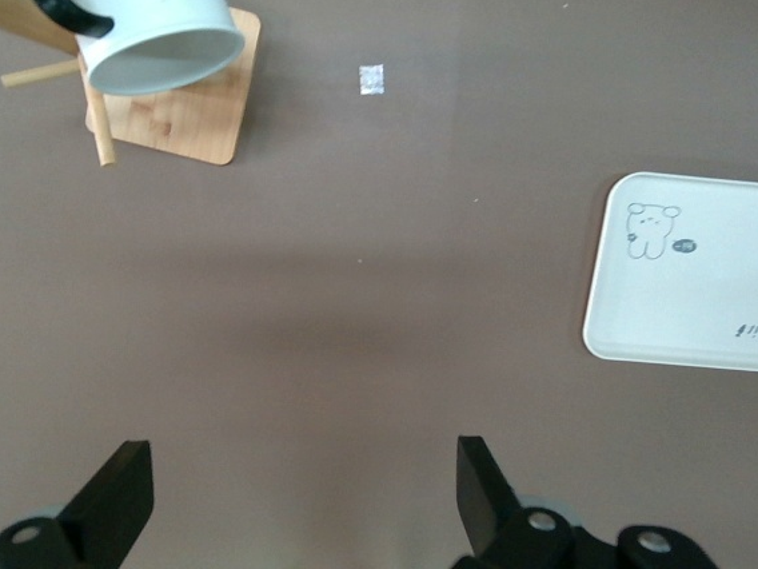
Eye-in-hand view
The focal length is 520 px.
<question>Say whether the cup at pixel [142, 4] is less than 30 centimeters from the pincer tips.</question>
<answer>Yes</answer>
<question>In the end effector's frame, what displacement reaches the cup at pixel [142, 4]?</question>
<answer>Left 9.3 centimeters, then up 18.3 centimeters, then forward 12.0 centimeters</answer>
